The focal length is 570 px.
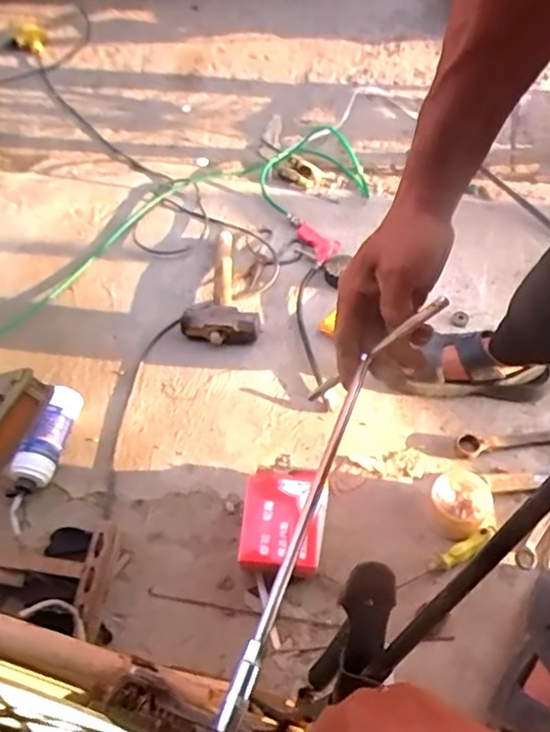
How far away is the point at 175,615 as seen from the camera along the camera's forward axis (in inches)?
32.30

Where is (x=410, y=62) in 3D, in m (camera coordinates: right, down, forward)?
(0.402, -0.904, 1.706)

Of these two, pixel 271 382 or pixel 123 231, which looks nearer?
pixel 271 382

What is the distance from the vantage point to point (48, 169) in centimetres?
152.7

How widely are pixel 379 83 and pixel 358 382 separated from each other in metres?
1.458

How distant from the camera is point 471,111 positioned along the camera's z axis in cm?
41.9

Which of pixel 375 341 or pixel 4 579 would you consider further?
pixel 4 579

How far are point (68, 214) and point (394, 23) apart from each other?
117.1 centimetres

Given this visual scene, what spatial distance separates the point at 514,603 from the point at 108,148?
1454mm

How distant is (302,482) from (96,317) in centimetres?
56.6

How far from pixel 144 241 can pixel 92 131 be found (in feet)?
1.822

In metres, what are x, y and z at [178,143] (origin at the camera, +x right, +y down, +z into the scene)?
(-0.257, -0.592, 1.527)

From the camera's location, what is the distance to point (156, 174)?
1.436 m

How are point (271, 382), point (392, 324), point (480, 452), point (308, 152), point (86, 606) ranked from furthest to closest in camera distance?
point (308, 152), point (271, 382), point (480, 452), point (86, 606), point (392, 324)

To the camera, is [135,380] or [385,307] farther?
[135,380]

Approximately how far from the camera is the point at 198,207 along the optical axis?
134.9cm

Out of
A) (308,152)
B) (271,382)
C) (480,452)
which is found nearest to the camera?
(480,452)

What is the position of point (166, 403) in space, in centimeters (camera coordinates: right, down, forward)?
(-18.9, 6.6, 100.4)

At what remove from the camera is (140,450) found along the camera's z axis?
96.5 cm

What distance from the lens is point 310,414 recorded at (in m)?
0.984

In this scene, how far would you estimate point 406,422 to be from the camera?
0.977m

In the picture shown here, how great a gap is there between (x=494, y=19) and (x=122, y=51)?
1596mm

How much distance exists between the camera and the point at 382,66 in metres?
1.669
